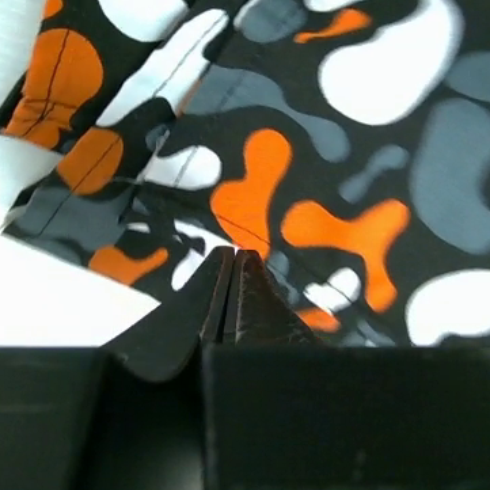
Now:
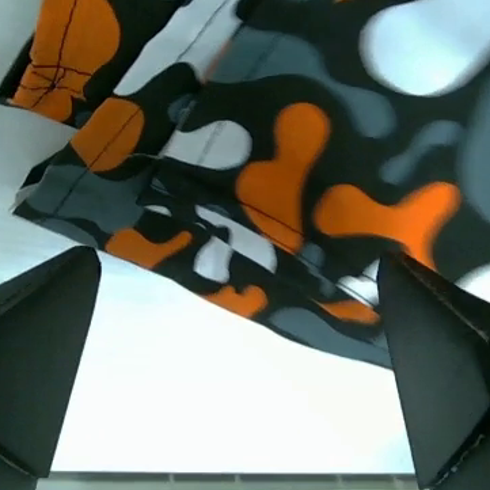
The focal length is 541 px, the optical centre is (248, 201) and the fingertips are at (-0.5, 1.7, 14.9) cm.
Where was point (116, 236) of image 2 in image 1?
[97, 254]
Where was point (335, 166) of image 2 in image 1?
[299, 185]
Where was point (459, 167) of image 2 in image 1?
[409, 187]
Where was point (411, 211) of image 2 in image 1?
[367, 225]
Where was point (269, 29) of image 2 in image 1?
[235, 67]
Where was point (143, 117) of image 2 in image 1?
[122, 145]
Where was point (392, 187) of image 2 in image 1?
[350, 205]
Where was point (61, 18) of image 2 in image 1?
[51, 59]
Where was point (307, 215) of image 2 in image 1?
[275, 228]
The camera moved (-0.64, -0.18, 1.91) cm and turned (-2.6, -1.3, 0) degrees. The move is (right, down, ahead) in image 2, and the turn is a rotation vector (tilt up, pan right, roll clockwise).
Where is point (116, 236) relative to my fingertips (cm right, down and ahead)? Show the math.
Same point in image 1: (97, 254)
Lens distortion: small
Without the rotation = (97, 254) rotated by (2.6, 1.3, 0) degrees = (111, 229)
Disparity in y = 229 - 236 = -7 px, too small to triangulate
Estimated depth ~ 19.0 cm
Right of the camera = (x - centre x) * depth / focal length = (116 - 248) * 19.0 / 541 = -4.6 cm
Down from the camera = (y - centre y) * depth / focal length = (236 - 201) * 19.0 / 541 = 1.2 cm
Offset = (right, down, depth) - fingertips = (-4.6, 1.2, 19.0) - (-0.5, 1.7, 14.9) = (-4.1, -0.5, 4.1) cm
Between the fingers? no
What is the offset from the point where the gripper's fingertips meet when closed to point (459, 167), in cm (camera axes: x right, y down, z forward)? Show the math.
Same point in image 1: (409, 187)
Lens distortion: small
Without the rotation = (409, 187) rotated by (2.6, 1.3, 0) degrees = (423, 162)
Disparity in x = 423 - 459 = -36 px
Pixels from centre = 423 - 248 = 175 px
Depth = (focal length * move right - pixels from centre * move ahead) / disparity = (541 * (-0.64) - 175 * 1.91) / (-36) = (-346.24 - 334.25) / (-36) = -680.49 / (-36) = 18.9 cm
Right of the camera = (x - centre x) * depth / focal length = (459 - 248) * 18.9 / 541 = 7.4 cm
Down from the camera = (y - centre y) * depth / focal length = (167 - 201) * 18.9 / 541 = -1.2 cm
Offset = (right, down, depth) - fingertips = (7.4, -1.2, 18.9) - (-0.5, 1.7, 14.9) = (7.9, -2.9, 4.0) cm
Between the fingers? no
